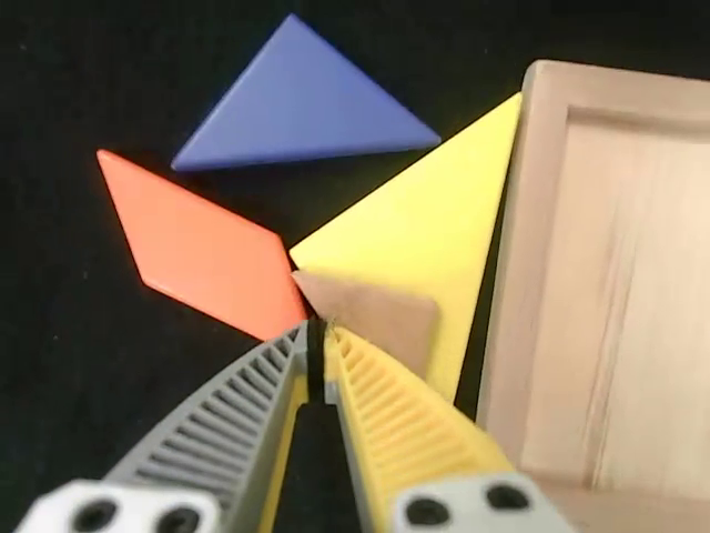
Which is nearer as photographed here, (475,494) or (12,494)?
(475,494)

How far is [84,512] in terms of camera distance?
7.0 cm

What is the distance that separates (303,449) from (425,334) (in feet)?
0.151

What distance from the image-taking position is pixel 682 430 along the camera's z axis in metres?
0.140

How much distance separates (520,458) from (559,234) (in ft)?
0.205

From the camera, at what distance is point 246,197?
13.5 centimetres

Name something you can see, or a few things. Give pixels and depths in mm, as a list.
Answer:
- tan triangle (377, 317): 134 mm
- yellow triangle (433, 238): 135 mm

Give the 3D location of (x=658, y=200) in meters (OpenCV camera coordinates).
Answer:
(0.083, -0.019, 0.138)

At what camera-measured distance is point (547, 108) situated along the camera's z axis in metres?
0.134

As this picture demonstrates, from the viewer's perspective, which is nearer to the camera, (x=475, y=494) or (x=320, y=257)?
(x=475, y=494)

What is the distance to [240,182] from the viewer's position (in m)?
0.135

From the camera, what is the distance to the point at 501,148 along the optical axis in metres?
0.134

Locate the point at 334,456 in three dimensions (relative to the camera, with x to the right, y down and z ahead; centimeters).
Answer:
(-0.6, 5.2, 13.9)

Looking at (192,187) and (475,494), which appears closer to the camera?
(475,494)

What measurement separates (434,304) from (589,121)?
6.5cm

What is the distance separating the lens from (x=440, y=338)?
0.136 meters

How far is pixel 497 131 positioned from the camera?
0.439 feet

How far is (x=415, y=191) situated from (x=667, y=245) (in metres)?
0.072
